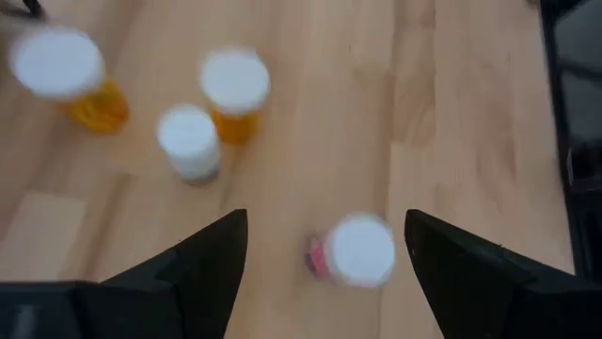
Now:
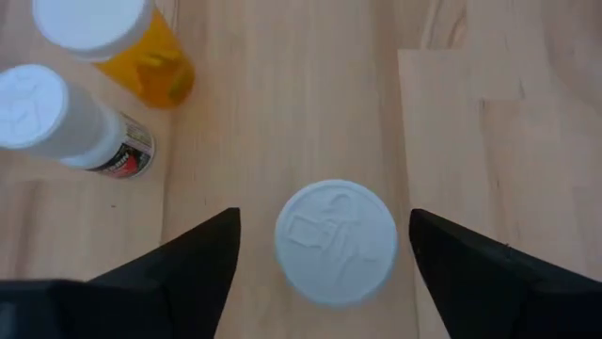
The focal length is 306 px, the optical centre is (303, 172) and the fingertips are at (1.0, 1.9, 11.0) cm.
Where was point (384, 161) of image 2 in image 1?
[372, 210]
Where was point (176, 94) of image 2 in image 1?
[243, 138]
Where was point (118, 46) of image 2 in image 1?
[242, 109]
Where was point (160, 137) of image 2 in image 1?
[226, 162]
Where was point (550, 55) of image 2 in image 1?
[478, 166]
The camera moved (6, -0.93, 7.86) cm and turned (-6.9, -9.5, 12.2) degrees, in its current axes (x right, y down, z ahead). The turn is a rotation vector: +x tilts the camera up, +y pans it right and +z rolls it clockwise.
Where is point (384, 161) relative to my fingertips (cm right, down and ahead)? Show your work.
Match in image 1: (372, 210)
Lens distortion: small
Without the rotation = (372, 210) rotated by (6.9, 9.5, -12.2) degrees = (430, 152)
Disparity in x = 430 − 384 = 46 px
Pixels from centre = 430 − 303 = 127 px
Depth = (focal length × move right − pixels from centre × move ahead) / disparity = (306 × 6 − 127 × 7.86) / 46 = (1836 − 998.22) / 46 = 837.78 / 46 = 18.2 cm
Right of the camera = (x − centre x) × depth / focal length = (384 − 303) × 18.2 / 306 = 4.8 cm
Down from the camera = (y − centre y) × depth / focal length = (161 − 172) × 18.2 / 306 = -0.7 cm
From the fingertips = (right, down, depth) − fingertips = (4.8, -0.7, 18.2) − (1.0, 1.9, 11.0) = (3.8, -2.6, 7.2) cm
Is that point where the fingertips would close? no
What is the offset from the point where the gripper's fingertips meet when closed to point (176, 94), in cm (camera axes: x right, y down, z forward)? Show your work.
Match in image 1: (243, 138)
Lens distortion: small
Without the rotation = (243, 138) rotated by (6.9, 9.5, -12.2) degrees = (284, 109)
Disparity in x = 284 − 176 = 108 px
Pixels from centre = 284 − 303 = -19 px
Depth = (focal length × move right − pixels from centre × move ahead) / disparity = (306 × 6 − (-19) × 7.86) / 108 = (1836 − (-149.34)) / 108 = 1985.34 / 108 = 18.4 cm
Right of the camera = (x − centre x) × depth / focal length = (176 − 303) × 18.4 / 306 = -7.6 cm
Down from the camera = (y − centre y) × depth / focal length = (94 − 172) × 18.4 / 306 = -4.7 cm
From the fingertips = (right, down, depth) − fingertips = (-7.6, -4.7, 18.4) − (1.0, 1.9, 11.0) = (-8.6, -6.6, 7.4) cm
Is that point where the fingertips would close? no
